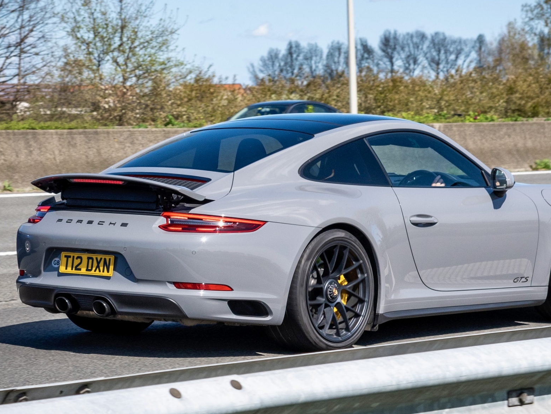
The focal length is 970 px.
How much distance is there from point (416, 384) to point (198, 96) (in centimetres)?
2147

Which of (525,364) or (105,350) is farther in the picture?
(105,350)

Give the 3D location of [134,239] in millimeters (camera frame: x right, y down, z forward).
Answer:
(-765, 179, 5324)

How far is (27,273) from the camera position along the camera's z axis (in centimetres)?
587

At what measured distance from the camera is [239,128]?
6308 mm

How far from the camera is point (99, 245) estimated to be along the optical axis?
5466 millimetres

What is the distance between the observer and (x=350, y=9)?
81.4ft

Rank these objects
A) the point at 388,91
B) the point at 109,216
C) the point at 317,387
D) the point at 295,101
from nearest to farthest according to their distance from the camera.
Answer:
the point at 317,387 → the point at 109,216 → the point at 295,101 → the point at 388,91

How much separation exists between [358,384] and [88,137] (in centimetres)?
1674

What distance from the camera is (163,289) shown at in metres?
5.26

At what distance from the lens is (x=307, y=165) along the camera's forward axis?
5.82 meters

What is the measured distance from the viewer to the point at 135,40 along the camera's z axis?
74.4ft

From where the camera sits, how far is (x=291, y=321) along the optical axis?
17.7 ft

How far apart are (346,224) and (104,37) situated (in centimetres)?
1781

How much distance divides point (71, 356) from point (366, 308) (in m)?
1.80

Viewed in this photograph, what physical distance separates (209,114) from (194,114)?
45 centimetres

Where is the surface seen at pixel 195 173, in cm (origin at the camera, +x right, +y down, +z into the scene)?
(-46, -19, 571)

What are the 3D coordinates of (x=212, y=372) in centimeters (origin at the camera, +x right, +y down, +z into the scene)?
(-18, 46, 271)

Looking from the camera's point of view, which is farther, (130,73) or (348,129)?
(130,73)

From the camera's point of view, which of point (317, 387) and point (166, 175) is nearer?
point (317, 387)

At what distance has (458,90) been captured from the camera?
26.6 m

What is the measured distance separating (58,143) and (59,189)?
42.2 ft

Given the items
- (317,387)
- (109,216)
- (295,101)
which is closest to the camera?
(317,387)
